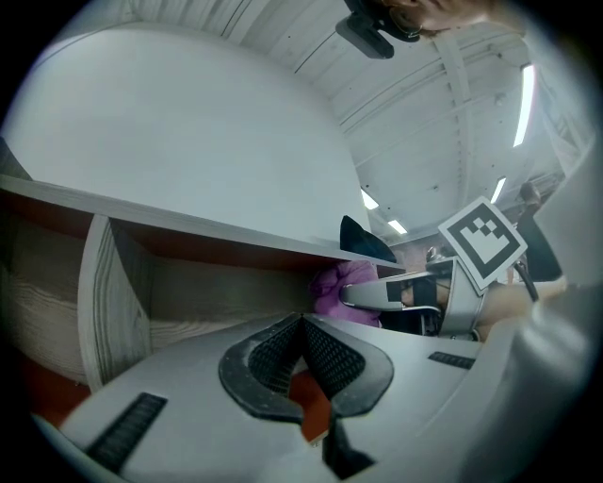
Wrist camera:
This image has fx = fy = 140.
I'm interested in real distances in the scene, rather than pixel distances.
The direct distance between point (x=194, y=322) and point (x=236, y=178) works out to 256 mm.
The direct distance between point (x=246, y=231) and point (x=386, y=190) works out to 3051 mm.
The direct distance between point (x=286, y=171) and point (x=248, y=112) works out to 234 mm.
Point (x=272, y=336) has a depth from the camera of 69 mm.
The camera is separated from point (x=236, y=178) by 254 mm.
